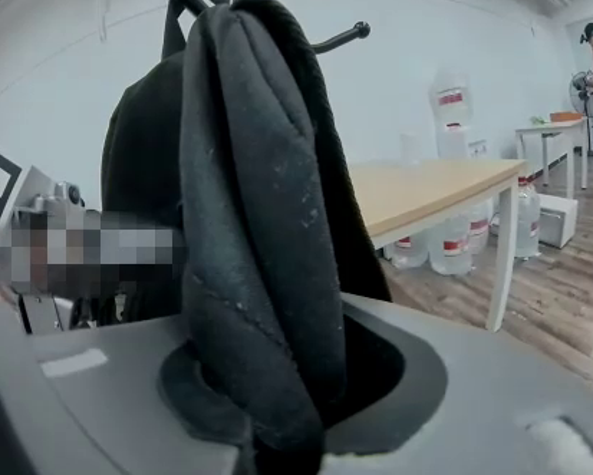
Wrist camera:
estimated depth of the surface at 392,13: 99.9 centimeters
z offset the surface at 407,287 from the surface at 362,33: 107.0 centimeters
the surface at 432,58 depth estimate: 116.2 centimeters
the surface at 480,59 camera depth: 119.8 centimeters
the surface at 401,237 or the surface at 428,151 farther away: The surface at 428,151
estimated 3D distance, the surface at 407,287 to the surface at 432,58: 176.7 centimeters
